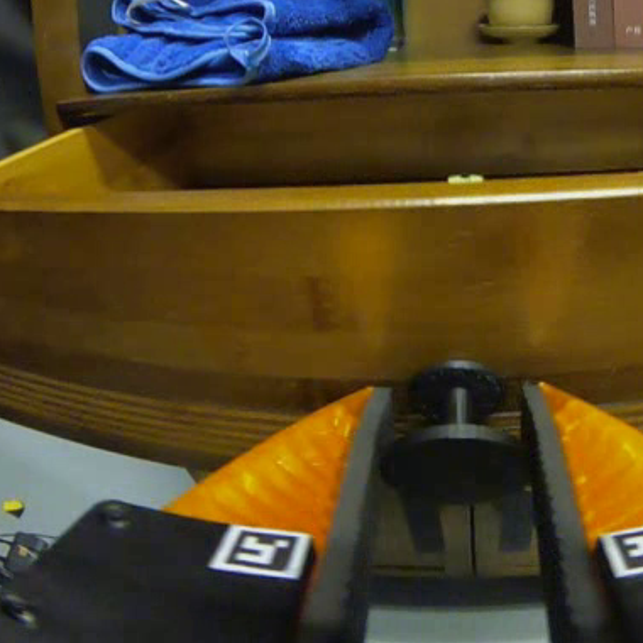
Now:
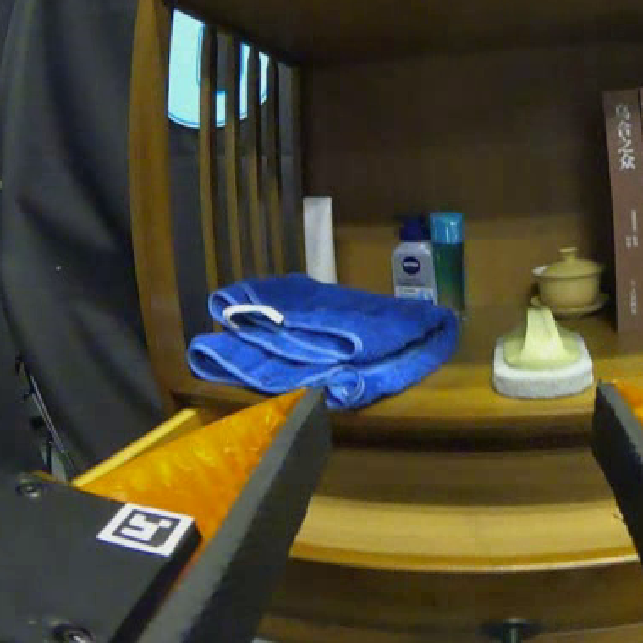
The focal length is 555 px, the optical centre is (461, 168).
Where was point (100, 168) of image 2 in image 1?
out of view
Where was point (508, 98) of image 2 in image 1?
out of view
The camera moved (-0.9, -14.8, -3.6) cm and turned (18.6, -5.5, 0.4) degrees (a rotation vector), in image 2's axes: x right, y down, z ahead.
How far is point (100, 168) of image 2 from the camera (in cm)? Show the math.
Same point in image 1: out of view, so can't triangulate
Depth by eye ≈ 106.2 cm
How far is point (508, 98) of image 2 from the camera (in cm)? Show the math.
Same point in image 1: out of view, so can't triangulate
Depth by eye ≈ 69.4 cm
